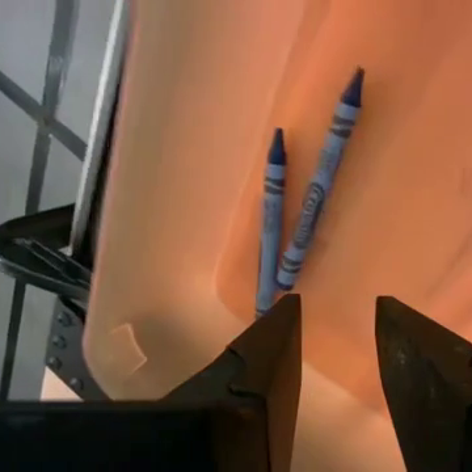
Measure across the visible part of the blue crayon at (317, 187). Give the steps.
Real size: about 9.2 cm
Edge pixels: (281, 287), (362, 69)
Apparent size = sqrt((362 - 281)^2 + (287 - 69)^2) = 233 px
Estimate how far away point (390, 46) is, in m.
0.143
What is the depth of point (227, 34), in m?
0.136
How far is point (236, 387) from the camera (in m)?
0.061
